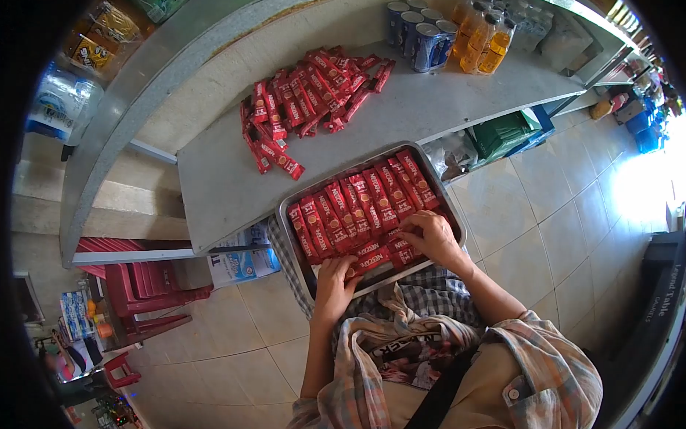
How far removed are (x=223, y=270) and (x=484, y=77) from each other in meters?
1.179

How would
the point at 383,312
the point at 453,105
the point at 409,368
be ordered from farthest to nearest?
the point at 453,105 > the point at 383,312 > the point at 409,368

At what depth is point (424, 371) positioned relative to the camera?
22.2 cm

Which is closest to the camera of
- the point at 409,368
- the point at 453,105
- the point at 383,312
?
the point at 409,368

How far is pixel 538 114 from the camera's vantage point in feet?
2.253

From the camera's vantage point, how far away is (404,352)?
0.273m

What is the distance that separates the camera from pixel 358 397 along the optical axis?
0.176m

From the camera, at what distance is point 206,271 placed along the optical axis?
49.33 inches

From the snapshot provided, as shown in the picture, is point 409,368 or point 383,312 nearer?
point 409,368

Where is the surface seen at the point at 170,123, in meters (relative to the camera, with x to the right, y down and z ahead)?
(-0.489, -0.262, 0.458)

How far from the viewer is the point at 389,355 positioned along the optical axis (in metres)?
0.280

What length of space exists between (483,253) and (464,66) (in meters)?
0.826

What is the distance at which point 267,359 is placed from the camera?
99.8 cm

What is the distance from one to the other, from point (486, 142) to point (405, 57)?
0.469 meters

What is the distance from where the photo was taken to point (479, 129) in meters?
0.716

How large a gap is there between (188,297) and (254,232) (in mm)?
516

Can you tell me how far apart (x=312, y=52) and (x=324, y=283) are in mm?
532

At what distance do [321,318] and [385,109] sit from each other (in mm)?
476

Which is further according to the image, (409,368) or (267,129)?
(267,129)

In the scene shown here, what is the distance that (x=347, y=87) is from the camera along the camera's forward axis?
45.1cm

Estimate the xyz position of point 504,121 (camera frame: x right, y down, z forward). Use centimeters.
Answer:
(55.9, -34.3, 59.8)

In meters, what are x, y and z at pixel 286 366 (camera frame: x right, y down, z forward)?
(-0.317, 0.801, 0.973)
